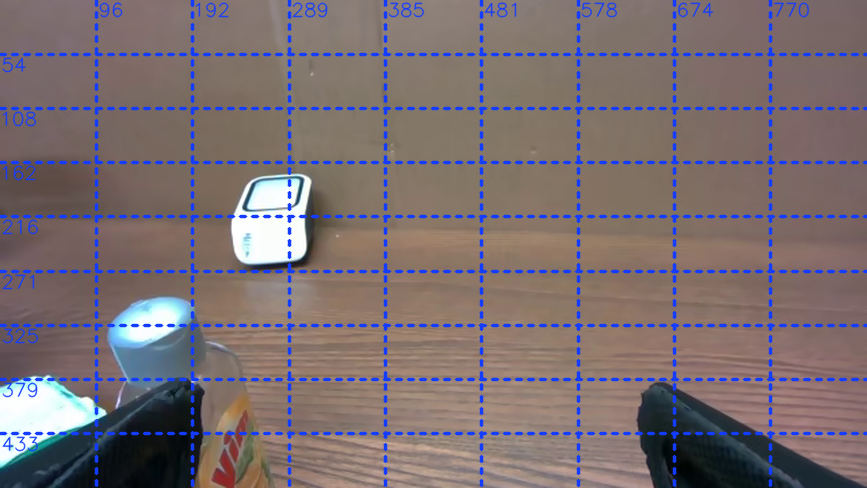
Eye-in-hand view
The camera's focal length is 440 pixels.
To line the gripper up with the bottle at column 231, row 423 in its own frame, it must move 85 mm down.
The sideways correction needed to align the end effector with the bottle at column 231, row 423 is 90 mm left.
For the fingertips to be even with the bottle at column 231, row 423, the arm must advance 72 mm.
